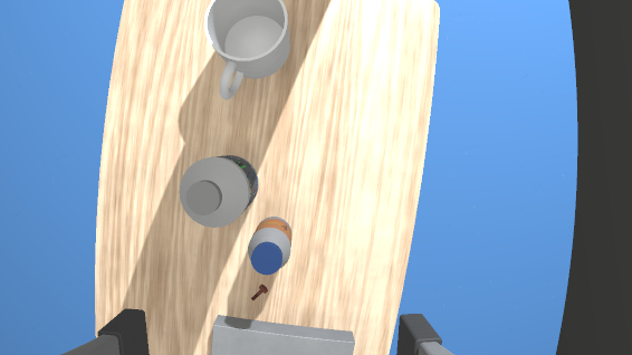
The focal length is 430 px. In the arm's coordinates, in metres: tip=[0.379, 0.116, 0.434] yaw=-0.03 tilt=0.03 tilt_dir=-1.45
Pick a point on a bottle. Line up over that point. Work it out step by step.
Bottle: pixel (270, 246)
Going straight down, the gripper lands at: (291, 199)
Gap right in the image ≈ -0.017 m
Gap up in the image ≈ -0.030 m
Image right, in the arm's axes = (cos(yaw), sin(yaw)) = (cos(-0.03), sin(-0.03)) = (1.000, -0.030)
Image up, in the arm's axes = (-sin(yaw), cos(yaw)) = (0.030, 1.000)
Move = gap right × image right + gap up × image up = -0.017 × (1.000, -0.030) + (-0.030) × (0.030, 1.000) = (-0.018, -0.029) m
Goal = tip + move = (0.379, 0.116) + (-0.018, -0.029) = (0.361, 0.087) m
Length of the move = √((-0.018)² + (-0.029)²) = 0.034 m
Lined up already (within 0.02 m)? 0.034 ≥ 0.02, so no
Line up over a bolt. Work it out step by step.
Bolt: pixel (260, 291)
Going straight down, the gripper lands at: (291, 199)
Gap right in the image ≈ -0.038 m
Gap up in the image ≈ -0.116 m
Image right, in the arm's axes = (cos(yaw), sin(yaw)) = (cos(-0.03), sin(-0.03)) = (1.000, -0.030)
Image up, in the arm's axes = (-sin(yaw), cos(yaw)) = (0.030, 1.000)
Move = gap right × image right + gap up × image up = -0.038 × (1.000, -0.030) + (-0.116) × (0.030, 1.000) = (-0.041, -0.115) m
Goal = tip + move = (0.379, 0.116) + (-0.041, -0.115) = (0.338, 0.001) m
Length of the move = √((-0.041)² + (-0.115)²) = 0.122 m
Lined up already (within 0.02 m)? 0.122 ≥ 0.02, so no
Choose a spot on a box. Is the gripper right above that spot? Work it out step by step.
Box: pixel (278, 352)
Going straight down, the gripper lands at: (291, 199)
Gap right in the image ≈ -0.014 m
Gap up in the image ≈ -0.187 m
Image right, in the arm's axes = (cos(yaw), sin(yaw)) = (cos(-0.03), sin(-0.03)) = (1.000, -0.030)
Image up, in the arm's axes = (-sin(yaw), cos(yaw)) = (0.030, 1.000)
Move = gap right × image right + gap up × image up = -0.014 × (1.000, -0.030) + (-0.187) × (0.030, 1.000) = (-0.020, -0.187) m
Goal = tip + move = (0.379, 0.116) + (-0.020, -0.187) = (0.359, -0.071) m
Length of the move = √((-0.020)² + (-0.187)²) = 0.188 m
Lined up (within 0.02 m)? 0.188 ≥ 0.02, so no
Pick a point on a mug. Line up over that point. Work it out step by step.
Mug: pixel (247, 32)
Going straight down, the gripper lands at: (291, 199)
Gap right in the image ≈ -0.054 m
Gap up in the image ≈ 0.204 m
Image right, in the arm's axes = (cos(yaw), sin(yaw)) = (cos(-0.03), sin(-0.03)) = (1.000, -0.030)
Image up, in the arm's axes = (-sin(yaw), cos(yaw)) = (0.030, 1.000)
Move = gap right × image right + gap up × image up = -0.054 × (1.000, -0.030) + 0.204 × (0.030, 1.000) = (-0.048, 0.206) m
Goal = tip + move = (0.379, 0.116) + (-0.048, 0.206) = (0.331, 0.322) m
Length of the move = √((-0.048)² + 0.206²) = 0.212 m
Lined up already (within 0.02 m)? 0.212 ≥ 0.02, so no
